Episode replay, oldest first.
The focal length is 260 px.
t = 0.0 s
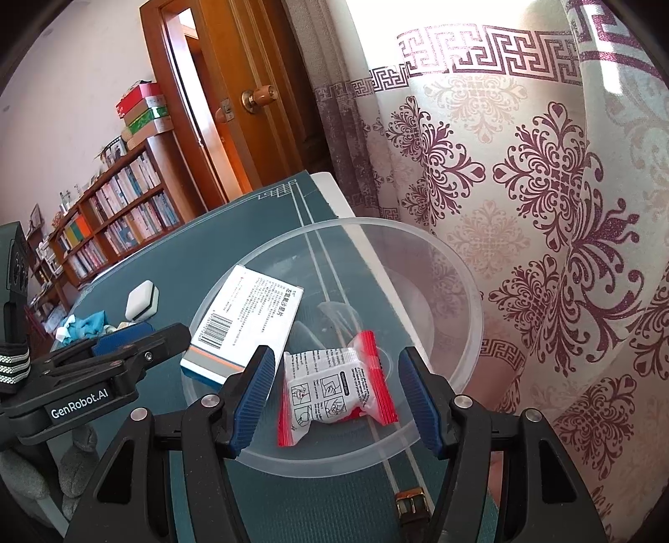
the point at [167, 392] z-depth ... 190 mm
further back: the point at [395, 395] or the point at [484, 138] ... The point at [484, 138]
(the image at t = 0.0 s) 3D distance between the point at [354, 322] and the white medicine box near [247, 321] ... 83 mm
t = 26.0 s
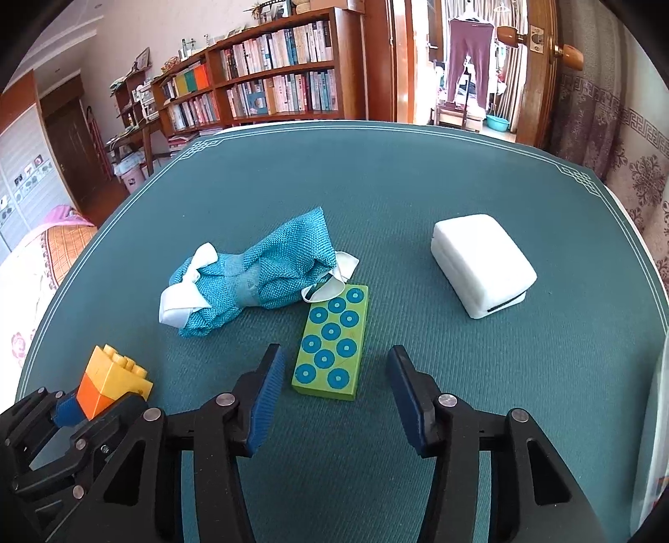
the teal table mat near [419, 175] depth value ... 230 mm
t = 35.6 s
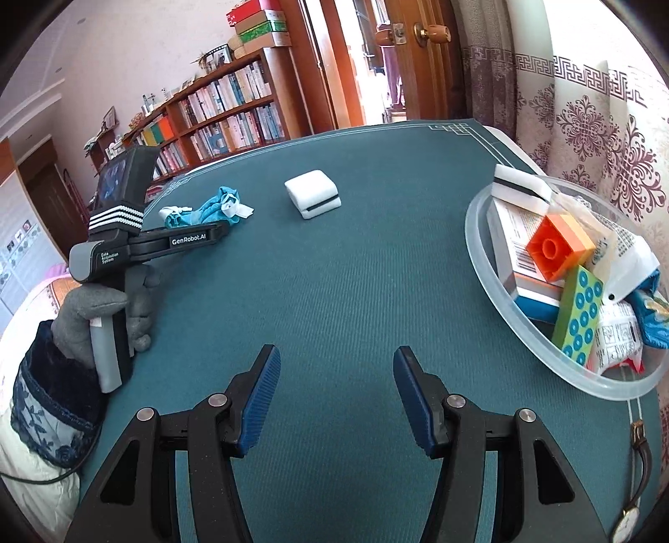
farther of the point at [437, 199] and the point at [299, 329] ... The point at [437, 199]
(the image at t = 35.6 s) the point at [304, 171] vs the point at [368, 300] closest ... The point at [368, 300]
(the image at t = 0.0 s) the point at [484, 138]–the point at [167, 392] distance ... 371 mm
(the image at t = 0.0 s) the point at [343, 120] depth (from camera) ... 699 mm
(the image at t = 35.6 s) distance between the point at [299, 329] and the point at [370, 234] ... 109 mm
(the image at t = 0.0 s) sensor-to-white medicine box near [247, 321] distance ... 185 mm
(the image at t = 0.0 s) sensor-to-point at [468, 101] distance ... 156 mm
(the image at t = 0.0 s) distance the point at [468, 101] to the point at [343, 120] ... 657 mm
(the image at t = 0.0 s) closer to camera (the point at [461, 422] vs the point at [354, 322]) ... The point at [461, 422]
